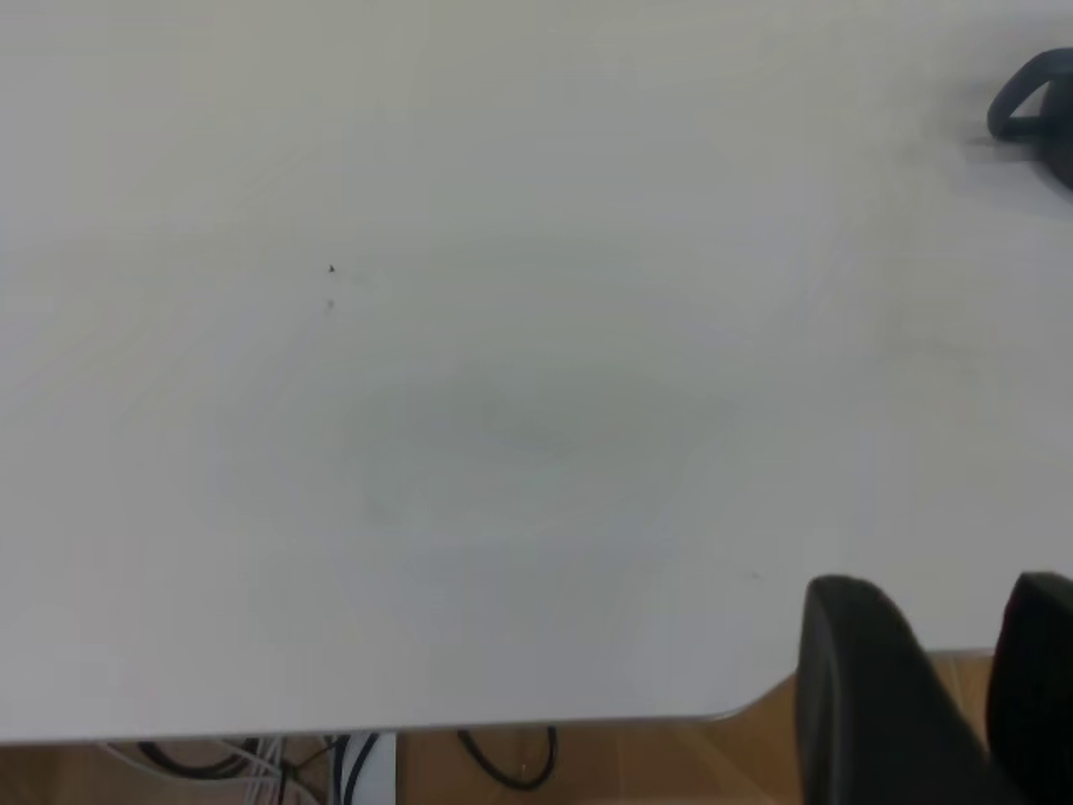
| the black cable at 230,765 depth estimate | 122.7 cm |
